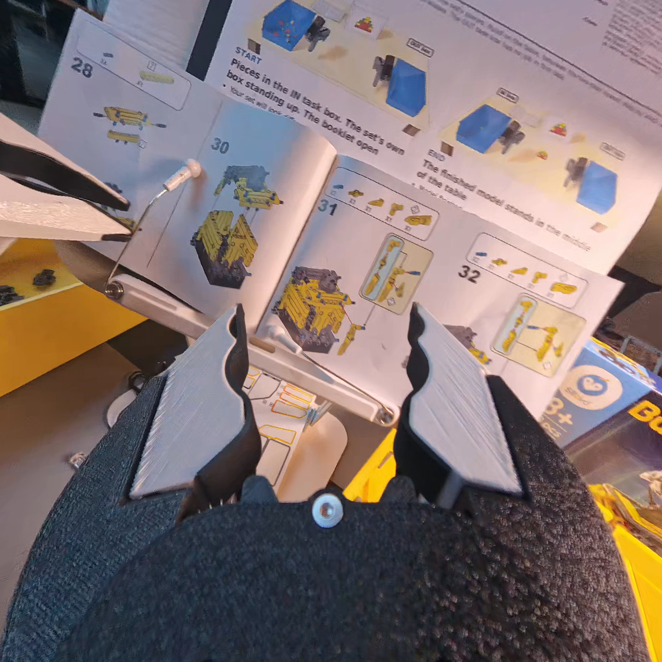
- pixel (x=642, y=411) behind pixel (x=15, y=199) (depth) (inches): 5.5
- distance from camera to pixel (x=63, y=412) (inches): 10.2
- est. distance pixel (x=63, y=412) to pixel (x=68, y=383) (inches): 1.4
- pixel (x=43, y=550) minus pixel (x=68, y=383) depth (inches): -9.1
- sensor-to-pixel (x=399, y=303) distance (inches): 6.7
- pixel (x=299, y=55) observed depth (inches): 6.6
